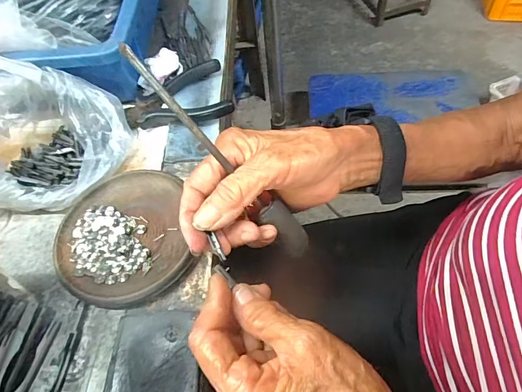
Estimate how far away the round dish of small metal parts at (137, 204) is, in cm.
29.9
